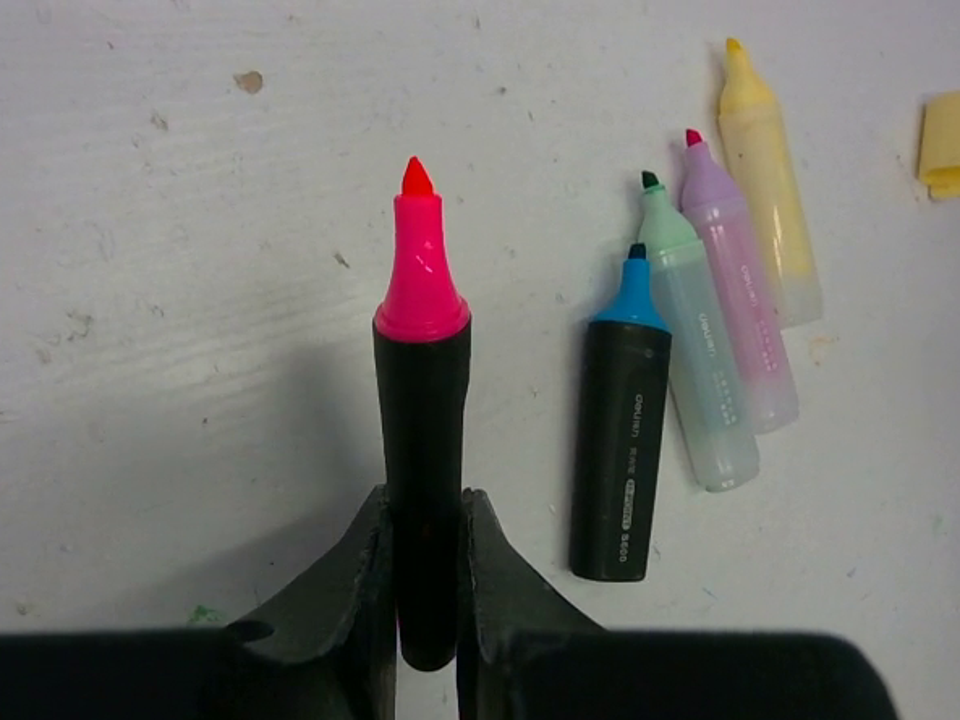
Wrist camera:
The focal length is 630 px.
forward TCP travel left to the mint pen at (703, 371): 5.3 cm
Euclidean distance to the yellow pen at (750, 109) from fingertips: 17.1 cm
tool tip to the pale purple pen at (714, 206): 13.1 cm
